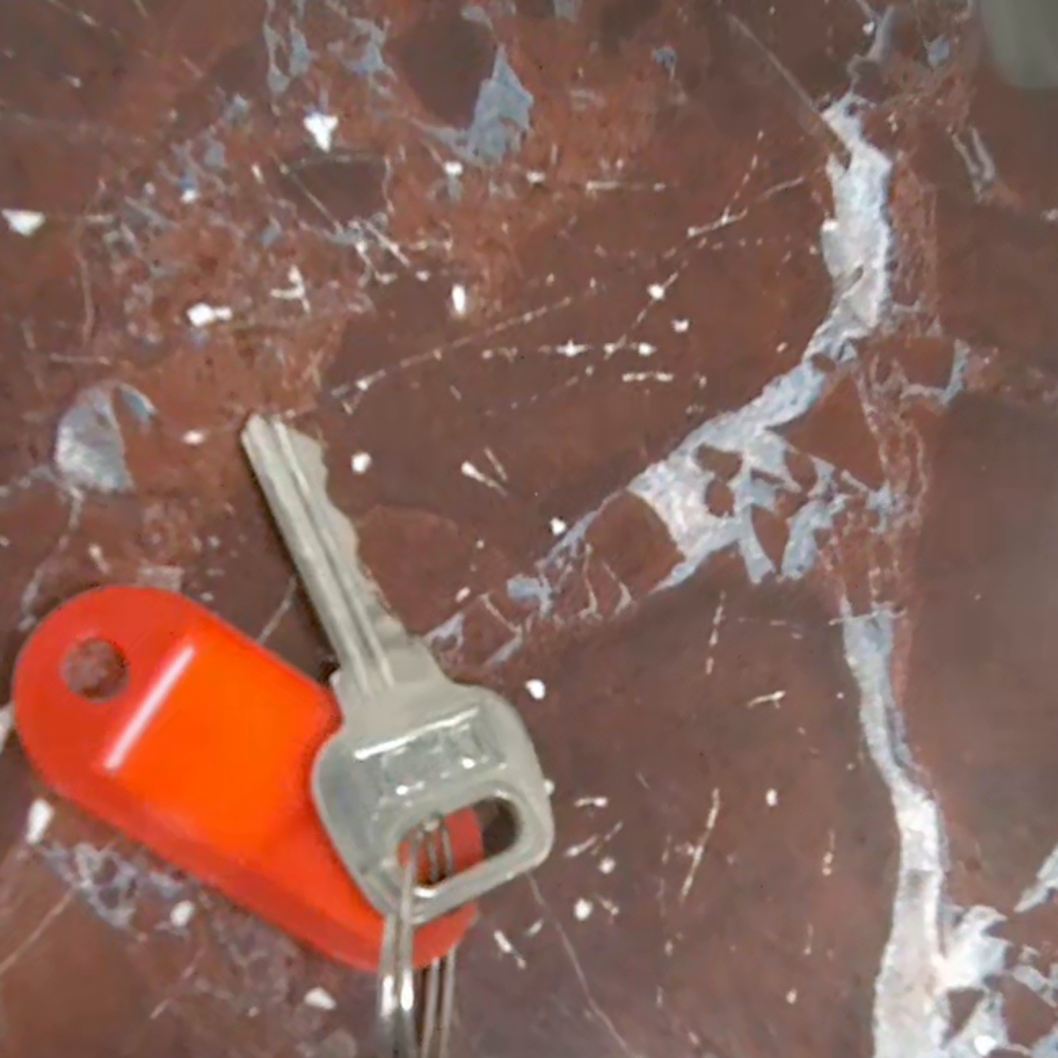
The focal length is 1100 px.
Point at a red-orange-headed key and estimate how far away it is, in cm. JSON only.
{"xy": [177, 727], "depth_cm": 10.6}
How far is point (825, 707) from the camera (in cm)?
14.6
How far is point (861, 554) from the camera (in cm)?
15.6
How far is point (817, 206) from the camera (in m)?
0.170
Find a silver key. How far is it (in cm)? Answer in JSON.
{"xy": [428, 748], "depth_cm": 11.6}
